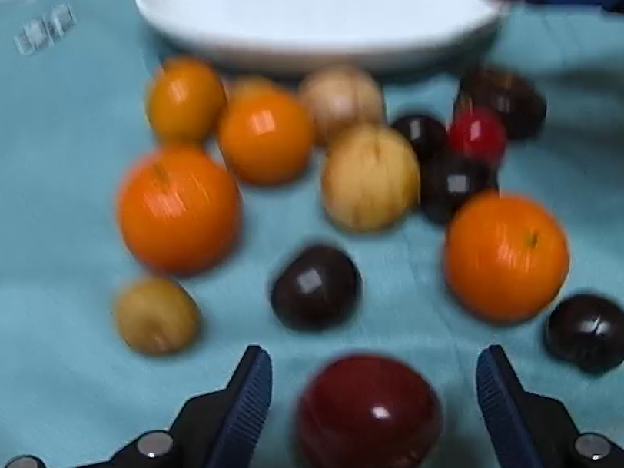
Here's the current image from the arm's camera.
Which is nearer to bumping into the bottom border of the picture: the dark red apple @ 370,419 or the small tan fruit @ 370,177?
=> the dark red apple
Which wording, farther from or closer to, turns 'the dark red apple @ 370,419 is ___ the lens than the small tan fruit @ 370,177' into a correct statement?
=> closer to
